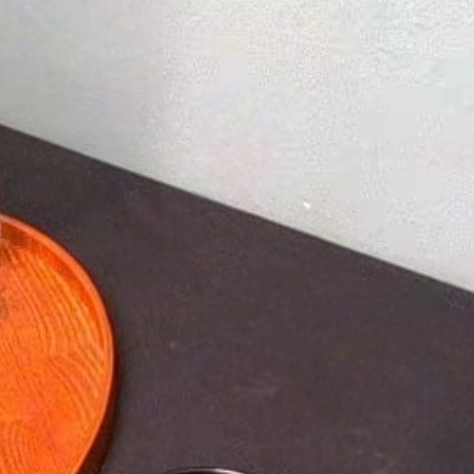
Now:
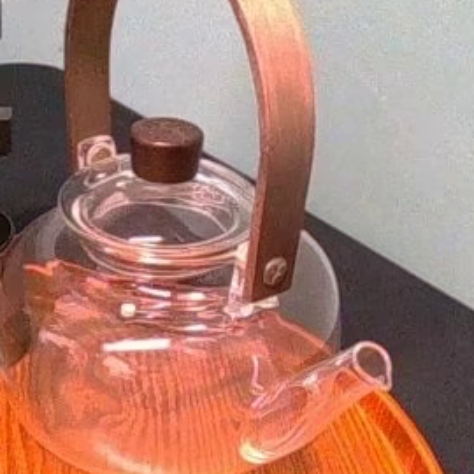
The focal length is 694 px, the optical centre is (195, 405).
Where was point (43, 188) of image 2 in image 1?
out of view
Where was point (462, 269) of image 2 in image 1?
[128, 144]
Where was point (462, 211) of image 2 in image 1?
[112, 94]
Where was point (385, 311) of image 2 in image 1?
[68, 190]
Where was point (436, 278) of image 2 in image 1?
[113, 157]
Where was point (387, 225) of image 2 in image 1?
[64, 121]
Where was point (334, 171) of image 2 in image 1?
[11, 81]
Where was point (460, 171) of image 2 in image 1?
[100, 59]
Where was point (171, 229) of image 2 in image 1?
out of view
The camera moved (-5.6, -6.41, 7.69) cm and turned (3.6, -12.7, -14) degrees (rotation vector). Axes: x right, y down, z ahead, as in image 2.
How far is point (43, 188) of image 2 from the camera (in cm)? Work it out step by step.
Same point in image 1: out of view, so can't triangulate
Depth ≈ 50.2 cm
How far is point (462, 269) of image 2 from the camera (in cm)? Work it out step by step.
Same point in image 1: (128, 144)
Lens distortion: small
With the camera's turn undone = (128, 144) rotated by (-3.6, 12.7, 14) degrees = (340, 200)
Shift in x = 340 − 462 = -122 px
Pixels from centre = 340 − 195 = 145 px
Depth = (focal length × move right − pixels from centre × move ahead) ÷ shift = (694 × (-5.6) − 145 × 7.69) ÷ (-122) = (-3886.4 − 1115.05) ÷ (-122) = -5001.45 ÷ (-122) = 41.0 cm
